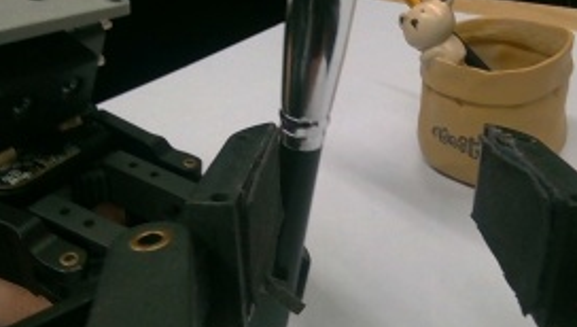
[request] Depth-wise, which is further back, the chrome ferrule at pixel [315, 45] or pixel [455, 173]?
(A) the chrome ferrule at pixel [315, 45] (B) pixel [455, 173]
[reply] (B) pixel [455, 173]
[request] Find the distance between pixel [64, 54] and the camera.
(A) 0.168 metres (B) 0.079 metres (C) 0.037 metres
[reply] (A) 0.168 metres
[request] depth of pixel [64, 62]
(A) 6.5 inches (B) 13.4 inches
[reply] (A) 6.5 inches
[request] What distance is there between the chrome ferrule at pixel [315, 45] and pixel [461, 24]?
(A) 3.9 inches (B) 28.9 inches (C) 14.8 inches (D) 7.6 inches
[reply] (D) 7.6 inches
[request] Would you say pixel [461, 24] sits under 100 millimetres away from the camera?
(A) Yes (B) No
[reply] (B) No
